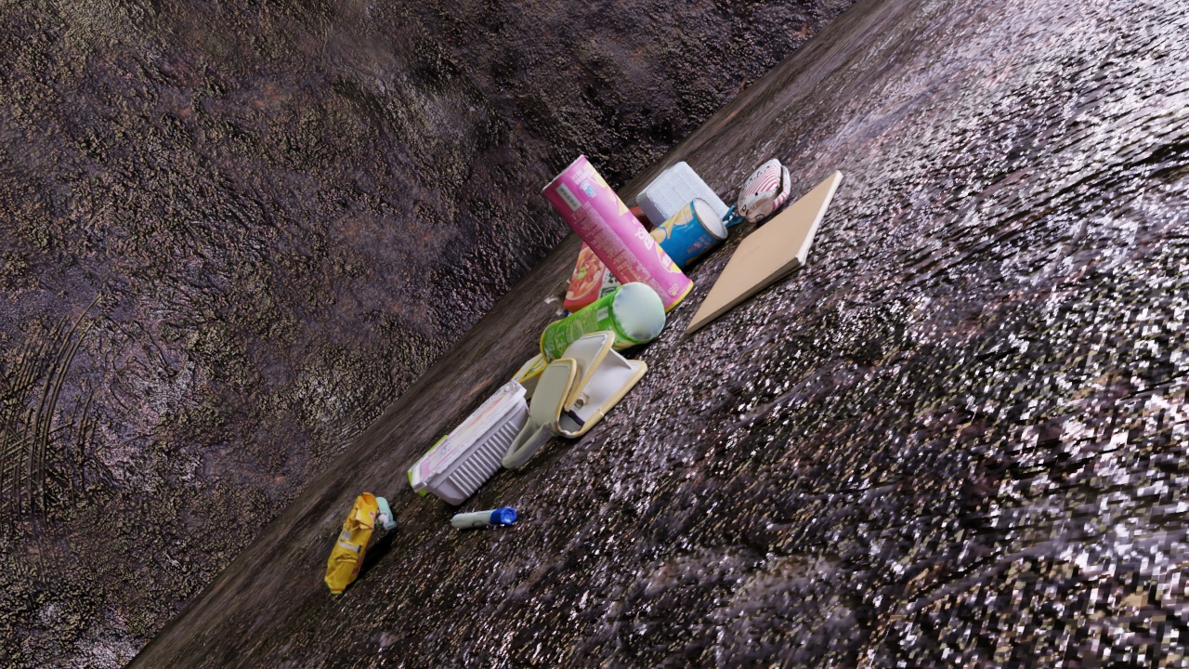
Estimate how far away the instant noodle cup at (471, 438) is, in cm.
104.0
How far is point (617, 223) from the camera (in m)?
1.011
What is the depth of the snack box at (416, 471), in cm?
128.2
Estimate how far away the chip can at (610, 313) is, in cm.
105.1
